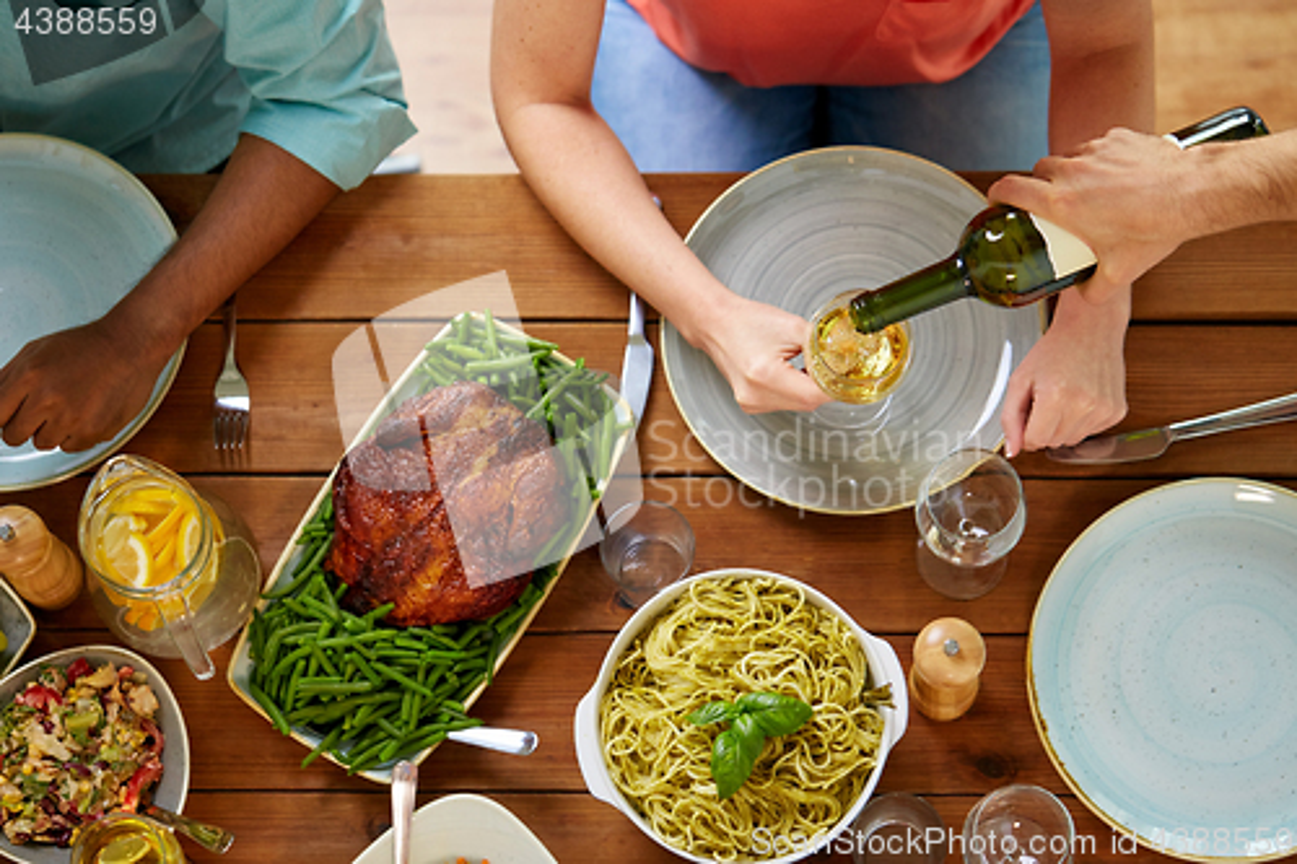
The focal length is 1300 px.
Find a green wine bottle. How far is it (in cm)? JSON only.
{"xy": [1018, 250], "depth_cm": 82.6}
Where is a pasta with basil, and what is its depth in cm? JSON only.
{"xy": [727, 670], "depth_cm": 91.5}
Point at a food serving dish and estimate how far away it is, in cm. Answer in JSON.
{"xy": [302, 538], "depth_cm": 93.7}
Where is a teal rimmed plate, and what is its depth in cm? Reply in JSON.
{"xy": [818, 263], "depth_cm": 99.3}
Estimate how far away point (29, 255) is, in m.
0.978
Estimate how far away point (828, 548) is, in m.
0.967
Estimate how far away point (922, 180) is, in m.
0.984
